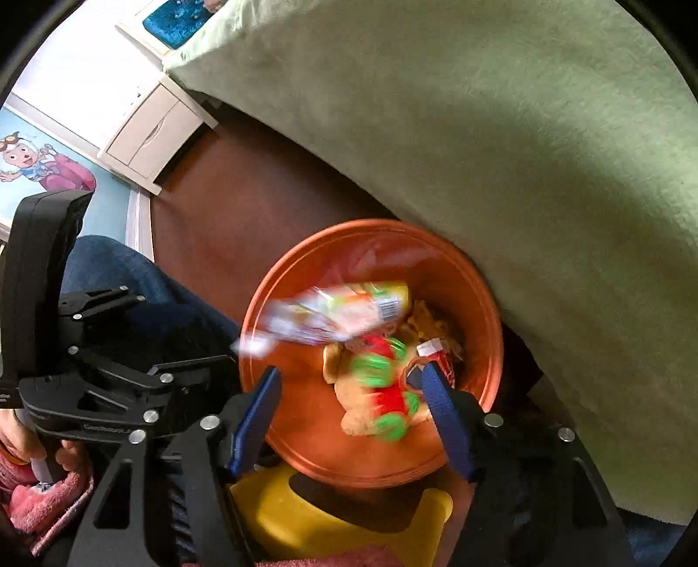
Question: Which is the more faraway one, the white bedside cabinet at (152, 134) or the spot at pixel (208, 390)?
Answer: The white bedside cabinet at (152, 134)

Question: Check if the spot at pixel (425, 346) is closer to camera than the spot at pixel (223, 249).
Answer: Yes

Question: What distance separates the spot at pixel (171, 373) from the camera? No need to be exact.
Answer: 0.11 m

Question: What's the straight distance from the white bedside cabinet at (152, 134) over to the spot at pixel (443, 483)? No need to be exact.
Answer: 1.76 m

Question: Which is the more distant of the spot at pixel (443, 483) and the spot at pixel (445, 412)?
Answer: The spot at pixel (443, 483)

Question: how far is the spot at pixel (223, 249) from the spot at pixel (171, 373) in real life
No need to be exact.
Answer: 0.75 m

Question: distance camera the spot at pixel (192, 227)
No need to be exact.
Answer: 0.88 m

